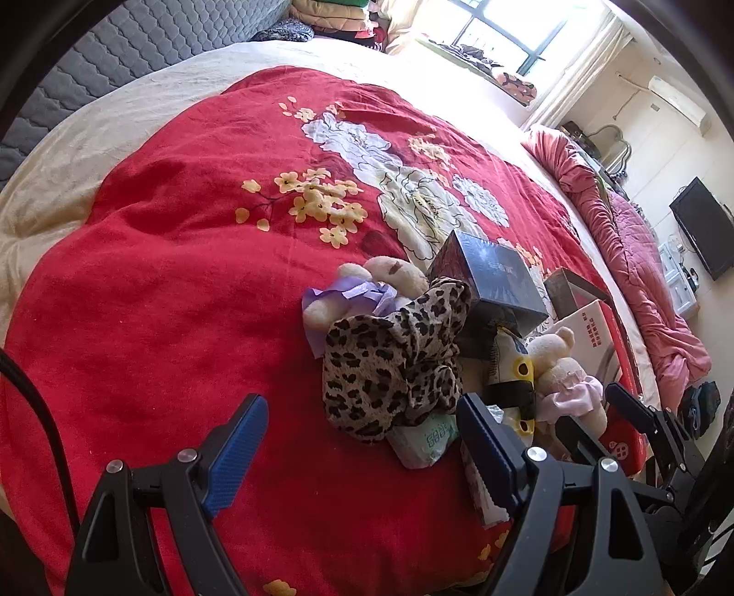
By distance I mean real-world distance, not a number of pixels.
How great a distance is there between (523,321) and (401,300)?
0.109m

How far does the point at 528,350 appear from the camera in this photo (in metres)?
0.211

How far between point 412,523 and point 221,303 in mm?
177

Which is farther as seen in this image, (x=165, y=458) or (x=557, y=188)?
(x=557, y=188)

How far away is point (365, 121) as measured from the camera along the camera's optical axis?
0.375 meters

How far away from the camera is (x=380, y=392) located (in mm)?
126

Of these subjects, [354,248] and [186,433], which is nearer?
[186,433]

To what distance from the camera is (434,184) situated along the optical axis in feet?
1.101

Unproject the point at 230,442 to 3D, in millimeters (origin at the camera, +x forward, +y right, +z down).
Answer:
(79, -44, 40)

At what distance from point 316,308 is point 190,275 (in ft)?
0.274

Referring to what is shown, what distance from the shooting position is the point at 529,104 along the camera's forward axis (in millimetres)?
1946

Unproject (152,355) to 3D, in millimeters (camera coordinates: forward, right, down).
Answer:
(121, -116, 19)

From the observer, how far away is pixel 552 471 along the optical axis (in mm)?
61

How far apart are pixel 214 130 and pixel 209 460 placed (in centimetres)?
31.6

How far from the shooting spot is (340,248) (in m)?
0.226

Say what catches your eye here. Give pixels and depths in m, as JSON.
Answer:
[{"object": "red carton", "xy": [601, 335], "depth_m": 0.198}]

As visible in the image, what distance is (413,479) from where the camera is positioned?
153mm

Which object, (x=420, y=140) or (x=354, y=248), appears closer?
(x=354, y=248)
